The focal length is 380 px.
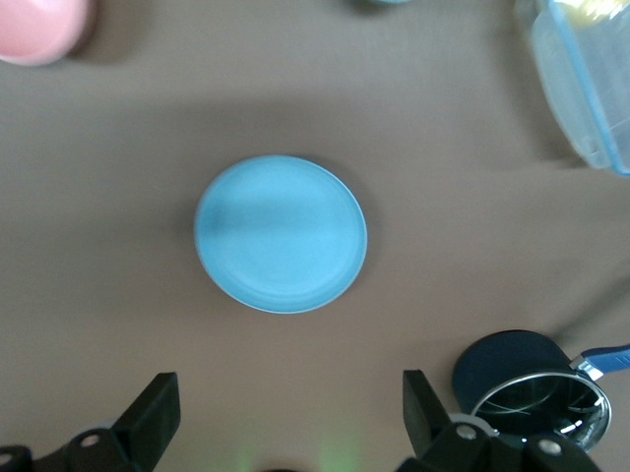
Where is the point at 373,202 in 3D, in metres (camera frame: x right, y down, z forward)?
(0.066, -0.042, 0.452)

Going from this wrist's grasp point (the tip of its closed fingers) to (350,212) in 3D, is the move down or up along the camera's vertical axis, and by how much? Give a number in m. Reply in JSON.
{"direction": "up", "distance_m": 0.089}

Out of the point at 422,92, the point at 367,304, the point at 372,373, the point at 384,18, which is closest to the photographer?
the point at 384,18

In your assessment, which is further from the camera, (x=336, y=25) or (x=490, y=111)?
(x=490, y=111)

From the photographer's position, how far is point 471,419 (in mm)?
469

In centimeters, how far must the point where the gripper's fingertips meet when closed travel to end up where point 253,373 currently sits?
42.6

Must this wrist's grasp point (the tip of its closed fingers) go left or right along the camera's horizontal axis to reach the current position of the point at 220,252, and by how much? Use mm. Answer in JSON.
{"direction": "left", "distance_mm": 110}

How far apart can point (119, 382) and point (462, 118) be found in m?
0.59

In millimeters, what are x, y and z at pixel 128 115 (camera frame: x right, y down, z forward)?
(-210, -136, 421)

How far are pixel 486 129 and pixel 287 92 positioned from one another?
0.22m

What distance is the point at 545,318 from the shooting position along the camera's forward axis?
509 mm

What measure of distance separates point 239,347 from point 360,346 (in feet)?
0.56

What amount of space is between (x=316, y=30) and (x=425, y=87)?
12.7 cm

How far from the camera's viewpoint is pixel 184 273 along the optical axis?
496 mm

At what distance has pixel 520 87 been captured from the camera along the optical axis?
0.40 m

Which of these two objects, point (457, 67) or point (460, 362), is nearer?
point (457, 67)

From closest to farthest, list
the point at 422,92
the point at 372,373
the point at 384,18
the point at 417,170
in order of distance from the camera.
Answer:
the point at 384,18 → the point at 422,92 → the point at 417,170 → the point at 372,373

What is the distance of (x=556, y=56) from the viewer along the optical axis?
0.32m

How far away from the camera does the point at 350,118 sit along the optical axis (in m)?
0.42

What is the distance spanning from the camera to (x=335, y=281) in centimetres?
48.6

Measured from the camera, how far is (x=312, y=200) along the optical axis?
1.476 ft

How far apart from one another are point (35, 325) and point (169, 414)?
20.70 inches

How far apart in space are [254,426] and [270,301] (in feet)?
0.80

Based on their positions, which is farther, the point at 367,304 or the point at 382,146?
the point at 367,304

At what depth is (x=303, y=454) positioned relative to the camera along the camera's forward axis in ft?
2.04

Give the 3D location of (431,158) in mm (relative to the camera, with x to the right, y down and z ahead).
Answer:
(129, -89, 430)

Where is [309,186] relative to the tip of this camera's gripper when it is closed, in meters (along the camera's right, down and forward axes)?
(0.002, -0.119, 0.279)
